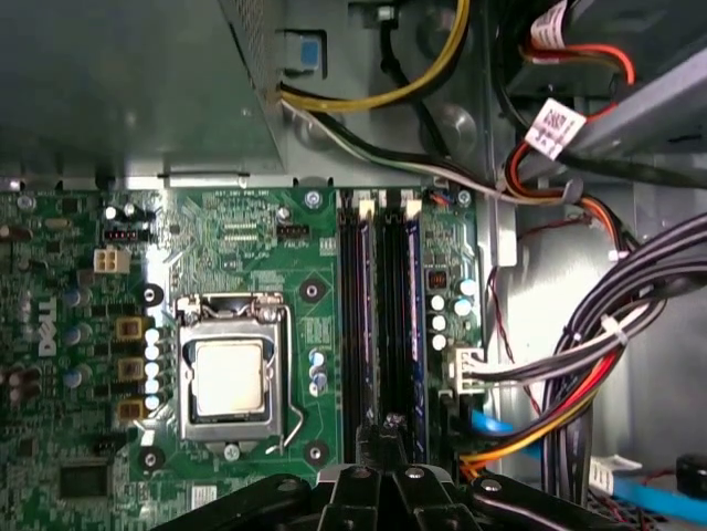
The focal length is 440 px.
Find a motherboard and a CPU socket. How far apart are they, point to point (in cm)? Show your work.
Motherboard: at (202, 340), depth ≈ 19.8 cm
CPU socket: at (234, 334), depth ≈ 19.9 cm
Gap across the image ≈ 1.5 cm
Depth gap = 19.9 − 19.8 = 0.1 cm
Straight-line distance = √(gap across the image² + depth gap²) = √(1.5² + 0.1²) = 1.5 cm
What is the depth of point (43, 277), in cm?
20.0
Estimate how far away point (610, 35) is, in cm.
16.9
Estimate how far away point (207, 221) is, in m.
0.21
